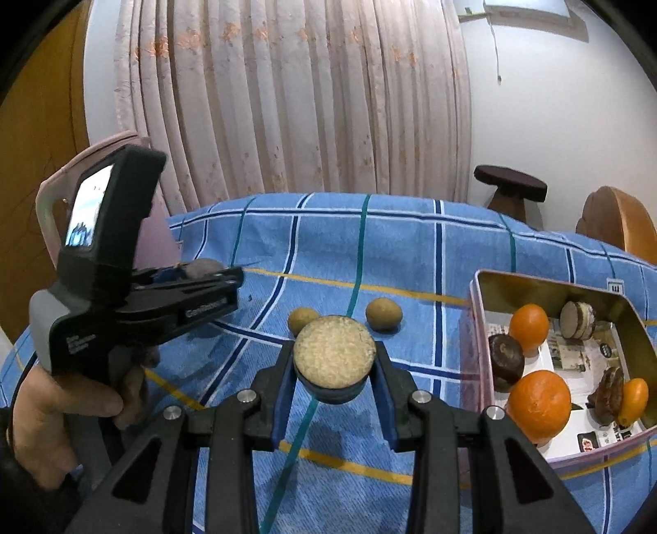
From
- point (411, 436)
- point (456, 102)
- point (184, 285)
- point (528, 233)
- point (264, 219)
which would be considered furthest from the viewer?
point (456, 102)

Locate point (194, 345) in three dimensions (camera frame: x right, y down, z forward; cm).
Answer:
(-12.2, 5.6, 19.7)

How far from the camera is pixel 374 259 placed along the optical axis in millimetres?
245

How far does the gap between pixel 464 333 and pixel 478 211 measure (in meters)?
0.139

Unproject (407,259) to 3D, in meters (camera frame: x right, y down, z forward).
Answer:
(0.073, -0.022, 0.234)

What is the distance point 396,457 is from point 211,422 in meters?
0.107

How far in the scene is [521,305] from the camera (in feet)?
0.588

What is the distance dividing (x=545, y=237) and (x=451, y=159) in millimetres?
1951

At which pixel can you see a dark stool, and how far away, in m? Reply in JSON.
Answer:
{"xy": [509, 185], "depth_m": 1.338}

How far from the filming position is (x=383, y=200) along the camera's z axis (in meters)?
0.264

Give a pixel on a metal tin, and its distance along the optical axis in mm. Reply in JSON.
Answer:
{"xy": [478, 288], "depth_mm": 157}

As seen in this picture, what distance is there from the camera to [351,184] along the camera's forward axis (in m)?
1.254

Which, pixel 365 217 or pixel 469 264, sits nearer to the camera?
pixel 469 264

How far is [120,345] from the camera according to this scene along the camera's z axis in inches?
3.33

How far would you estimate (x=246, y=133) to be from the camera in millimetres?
789

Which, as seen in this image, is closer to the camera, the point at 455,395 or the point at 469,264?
the point at 455,395

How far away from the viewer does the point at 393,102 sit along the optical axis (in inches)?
45.19

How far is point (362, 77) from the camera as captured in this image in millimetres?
911

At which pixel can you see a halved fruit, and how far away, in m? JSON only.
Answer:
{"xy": [333, 355], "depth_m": 0.098}

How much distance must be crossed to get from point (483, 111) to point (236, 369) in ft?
8.388
